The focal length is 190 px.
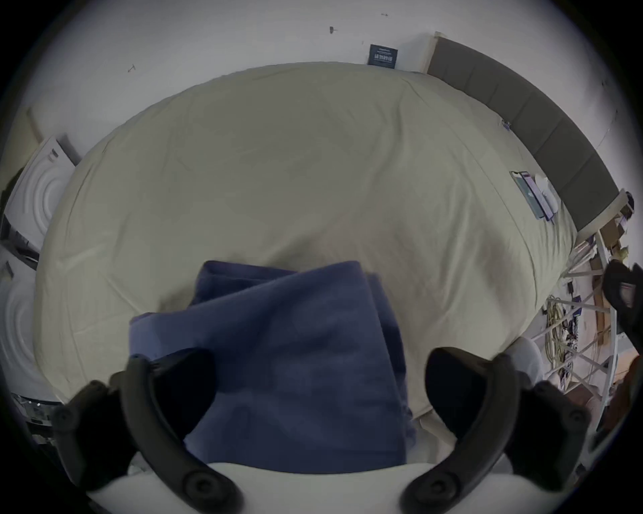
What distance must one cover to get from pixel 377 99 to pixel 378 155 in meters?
0.246

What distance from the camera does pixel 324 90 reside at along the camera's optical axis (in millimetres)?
334

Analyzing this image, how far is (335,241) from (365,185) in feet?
0.284

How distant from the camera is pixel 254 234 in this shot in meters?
0.180

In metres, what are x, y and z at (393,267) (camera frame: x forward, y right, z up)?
(0.179, 0.071, -0.010)

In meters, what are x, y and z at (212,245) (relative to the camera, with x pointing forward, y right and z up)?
(0.173, -0.110, 0.012)

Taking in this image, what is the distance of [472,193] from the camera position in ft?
0.778

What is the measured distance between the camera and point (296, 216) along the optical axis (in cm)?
19.0

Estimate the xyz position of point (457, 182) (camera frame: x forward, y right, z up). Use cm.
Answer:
(24.1, 22.0, 12.2)

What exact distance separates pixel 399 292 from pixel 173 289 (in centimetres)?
22.4

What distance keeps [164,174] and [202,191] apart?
0.107m

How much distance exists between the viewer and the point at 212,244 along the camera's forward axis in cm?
17.4

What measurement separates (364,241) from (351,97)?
0.362 m

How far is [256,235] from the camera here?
0.180m

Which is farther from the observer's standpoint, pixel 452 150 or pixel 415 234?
pixel 452 150

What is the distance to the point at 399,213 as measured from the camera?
0.203 metres

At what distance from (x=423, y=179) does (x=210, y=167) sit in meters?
0.297

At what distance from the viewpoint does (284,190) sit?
0.665 feet

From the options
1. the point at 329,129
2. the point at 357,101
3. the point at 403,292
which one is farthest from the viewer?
the point at 357,101

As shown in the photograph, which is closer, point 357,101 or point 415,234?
point 415,234

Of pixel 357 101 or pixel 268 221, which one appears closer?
pixel 268 221

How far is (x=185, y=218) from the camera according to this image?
183 millimetres

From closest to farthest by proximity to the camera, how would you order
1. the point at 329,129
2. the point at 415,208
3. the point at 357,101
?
1. the point at 415,208
2. the point at 329,129
3. the point at 357,101
